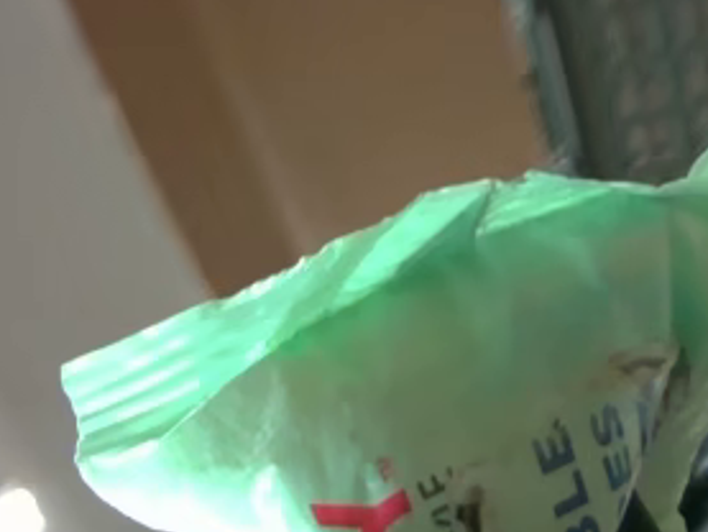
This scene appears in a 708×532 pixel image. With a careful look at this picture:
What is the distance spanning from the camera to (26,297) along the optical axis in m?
2.610

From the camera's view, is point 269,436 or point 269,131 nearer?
point 269,436

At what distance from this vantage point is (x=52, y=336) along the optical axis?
2.654 metres

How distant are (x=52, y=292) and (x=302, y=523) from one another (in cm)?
266.9

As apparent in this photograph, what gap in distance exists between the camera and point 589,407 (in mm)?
73

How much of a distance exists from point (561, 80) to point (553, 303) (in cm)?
43.6

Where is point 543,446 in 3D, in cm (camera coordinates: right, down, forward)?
(1.6, 1.6, 7.1)

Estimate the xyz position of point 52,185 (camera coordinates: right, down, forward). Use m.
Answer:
(-0.813, -0.230, 2.487)

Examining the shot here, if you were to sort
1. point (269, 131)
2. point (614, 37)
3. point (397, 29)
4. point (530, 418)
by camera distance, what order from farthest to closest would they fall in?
point (269, 131) → point (397, 29) → point (614, 37) → point (530, 418)

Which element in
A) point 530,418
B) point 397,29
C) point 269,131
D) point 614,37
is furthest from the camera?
point 269,131

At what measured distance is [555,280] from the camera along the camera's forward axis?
0.252ft

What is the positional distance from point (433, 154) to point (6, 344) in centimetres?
200.5

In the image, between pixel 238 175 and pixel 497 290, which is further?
pixel 238 175

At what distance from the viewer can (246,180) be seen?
1.053 metres

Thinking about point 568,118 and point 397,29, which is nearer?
point 568,118

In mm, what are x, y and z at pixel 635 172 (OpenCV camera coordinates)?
(180, -59, 508)

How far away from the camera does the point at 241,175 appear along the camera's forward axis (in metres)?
1.050

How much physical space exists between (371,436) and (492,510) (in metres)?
0.012

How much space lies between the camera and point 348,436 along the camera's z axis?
0.073 m

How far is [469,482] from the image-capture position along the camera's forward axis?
70 millimetres

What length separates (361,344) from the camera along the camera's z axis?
0.078 meters

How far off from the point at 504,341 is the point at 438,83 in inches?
36.35

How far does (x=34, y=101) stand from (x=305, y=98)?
162.9cm
